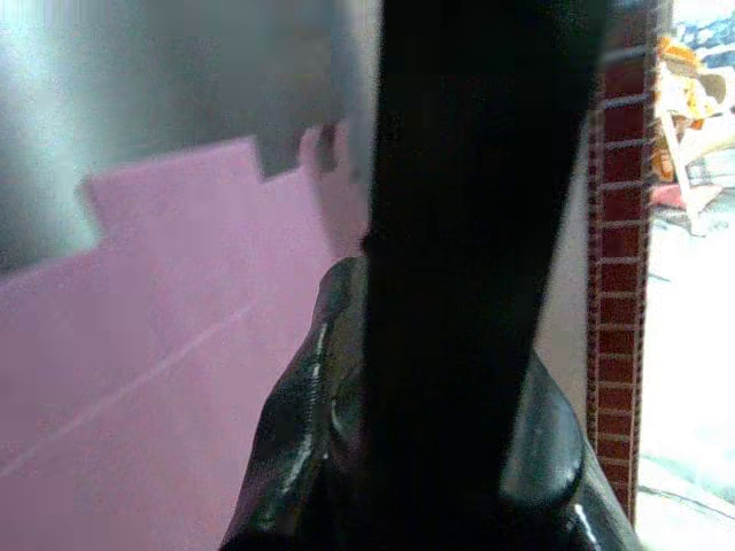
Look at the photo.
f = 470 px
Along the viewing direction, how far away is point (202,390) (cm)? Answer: 32.0 cm.
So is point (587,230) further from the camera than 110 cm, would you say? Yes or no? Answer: No.
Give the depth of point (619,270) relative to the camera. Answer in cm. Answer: 60.9 cm.
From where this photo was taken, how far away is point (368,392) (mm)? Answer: 61 mm.
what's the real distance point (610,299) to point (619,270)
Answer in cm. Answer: 4.4 cm.
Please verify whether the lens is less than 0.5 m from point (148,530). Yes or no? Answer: Yes.
